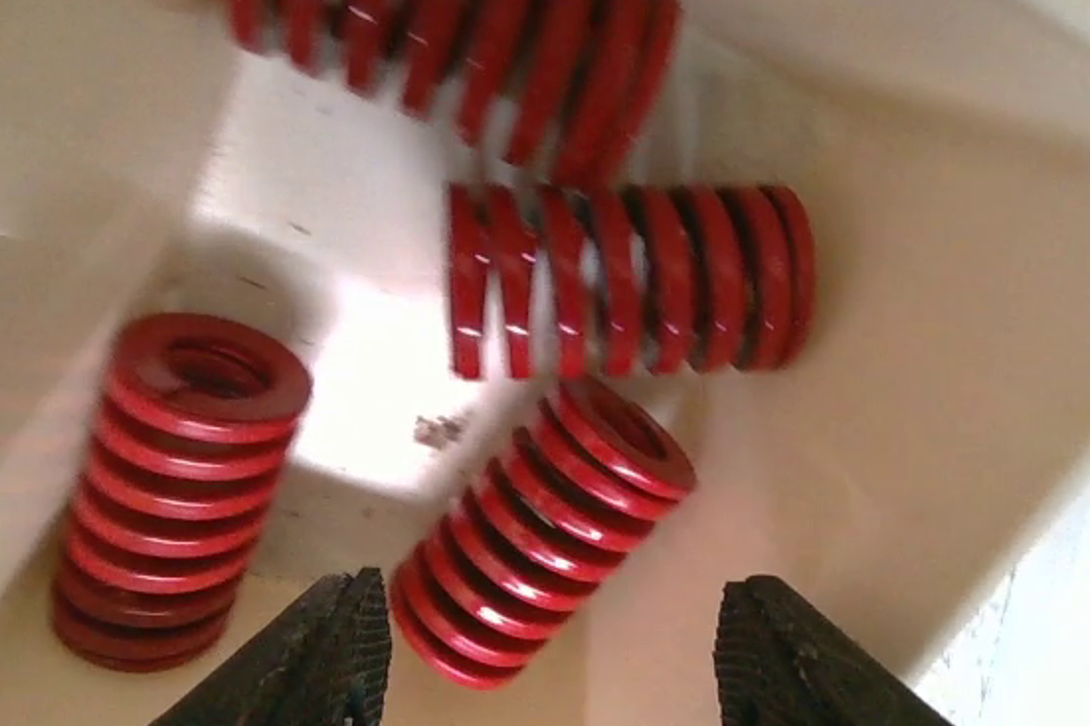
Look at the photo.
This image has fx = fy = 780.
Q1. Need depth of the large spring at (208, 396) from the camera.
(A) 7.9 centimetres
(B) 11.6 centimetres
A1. (B) 11.6 centimetres

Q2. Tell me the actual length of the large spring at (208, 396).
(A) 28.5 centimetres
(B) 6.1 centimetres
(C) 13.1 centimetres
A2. (B) 6.1 centimetres

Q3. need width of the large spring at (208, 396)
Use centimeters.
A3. 2.7 centimetres

